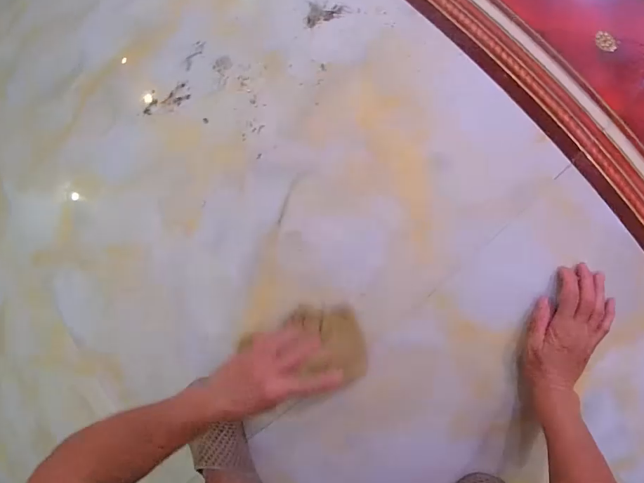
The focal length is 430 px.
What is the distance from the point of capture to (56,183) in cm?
69.4

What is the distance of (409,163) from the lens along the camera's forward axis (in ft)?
1.66

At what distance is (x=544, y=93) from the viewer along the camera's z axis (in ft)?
1.50

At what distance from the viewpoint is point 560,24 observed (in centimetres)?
44.3

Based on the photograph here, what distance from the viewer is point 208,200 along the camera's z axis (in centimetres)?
59.9

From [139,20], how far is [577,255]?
2.516 feet

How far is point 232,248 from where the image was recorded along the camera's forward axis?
1.943 feet

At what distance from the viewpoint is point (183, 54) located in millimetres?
610

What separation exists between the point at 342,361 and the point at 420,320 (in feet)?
0.35

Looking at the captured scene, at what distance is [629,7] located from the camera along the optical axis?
1.329 feet

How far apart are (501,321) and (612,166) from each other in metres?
0.24

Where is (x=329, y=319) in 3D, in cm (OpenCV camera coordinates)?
(0.7, 9.6, 52.2)

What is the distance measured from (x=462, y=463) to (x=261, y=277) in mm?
369

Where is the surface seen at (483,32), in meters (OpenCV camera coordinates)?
(0.201, -0.268, 0.475)

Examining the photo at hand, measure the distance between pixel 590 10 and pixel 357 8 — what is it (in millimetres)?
321

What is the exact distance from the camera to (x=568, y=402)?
39.7 centimetres

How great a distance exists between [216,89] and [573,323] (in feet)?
1.86

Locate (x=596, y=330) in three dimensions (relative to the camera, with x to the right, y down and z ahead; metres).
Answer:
(0.323, 0.114, 0.432)
